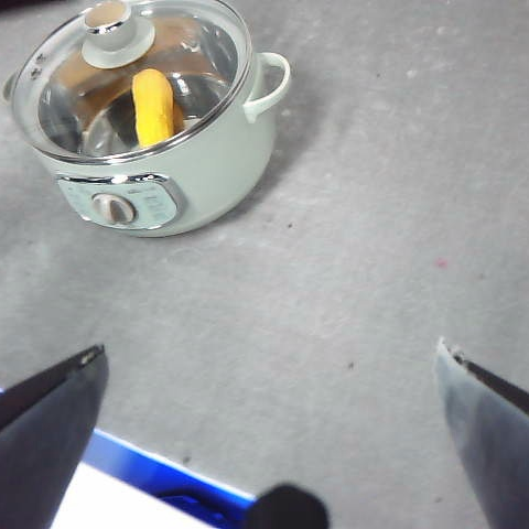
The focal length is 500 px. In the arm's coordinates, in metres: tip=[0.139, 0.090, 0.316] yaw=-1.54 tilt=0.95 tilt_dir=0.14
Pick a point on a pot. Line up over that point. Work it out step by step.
Pot: pixel (195, 165)
Going straight down, the gripper lands at: (333, 506)
Error right in the picture ≈ -0.108 m
Error up in the picture ≈ 0.272 m
Picture right, in the arm's axes = (cos(yaw), sin(yaw)) = (cos(-1.54), sin(-1.54)) = (0.031, -1.000)
Picture up, in the arm's axes = (-sin(yaw), cos(yaw)) = (1.000, 0.031)
Move = error right · picture right + error up · picture up = -0.108 · (0.031, -1.000) + 0.272 · (1.000, 0.031) = (0.269, 0.116) m
Target = tip + move = (0.139, 0.090) + (0.269, 0.116) = (0.408, 0.206) m
Length of the move = √(0.269² + 0.116²) = 0.293 m
Lined up before moving (within 0.02 m)? 0.293 ≥ 0.02, so no
